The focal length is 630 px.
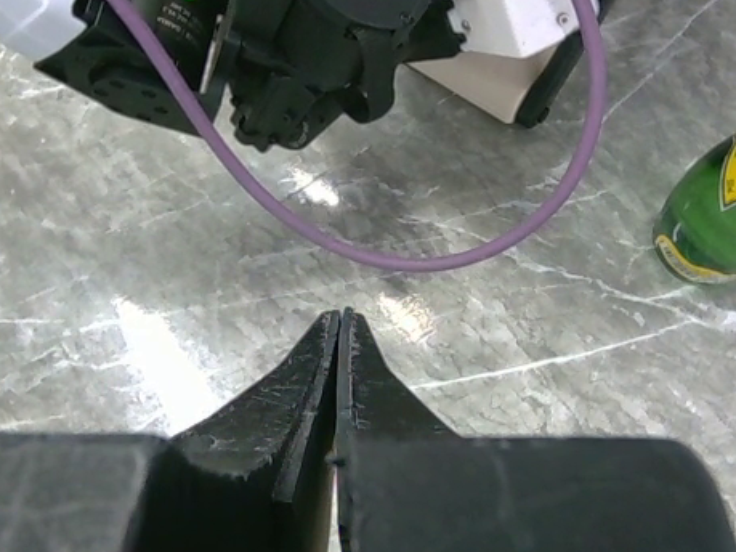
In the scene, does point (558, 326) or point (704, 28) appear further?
point (704, 28)

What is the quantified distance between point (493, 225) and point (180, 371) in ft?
0.741

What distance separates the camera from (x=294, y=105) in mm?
288

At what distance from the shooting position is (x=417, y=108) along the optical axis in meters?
0.449

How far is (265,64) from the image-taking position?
10.55 inches

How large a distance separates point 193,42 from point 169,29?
0.013 metres

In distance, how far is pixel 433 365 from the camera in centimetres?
39.6

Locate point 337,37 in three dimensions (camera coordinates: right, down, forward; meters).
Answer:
(-0.012, -0.093, 0.242)

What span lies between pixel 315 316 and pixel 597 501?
0.382 metres

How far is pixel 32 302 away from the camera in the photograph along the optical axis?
0.431 metres

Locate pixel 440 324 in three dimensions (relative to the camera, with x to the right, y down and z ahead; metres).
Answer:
(0.046, 0.031, 0.403)

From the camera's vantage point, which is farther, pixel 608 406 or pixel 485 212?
pixel 485 212

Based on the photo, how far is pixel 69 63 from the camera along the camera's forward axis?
265 mm

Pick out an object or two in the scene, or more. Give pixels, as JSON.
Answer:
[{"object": "purple cable", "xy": [480, 254]}]

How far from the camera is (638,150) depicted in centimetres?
42.6

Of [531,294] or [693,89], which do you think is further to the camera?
[693,89]

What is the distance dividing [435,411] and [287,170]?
7.57 inches

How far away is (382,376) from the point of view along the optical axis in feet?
0.334
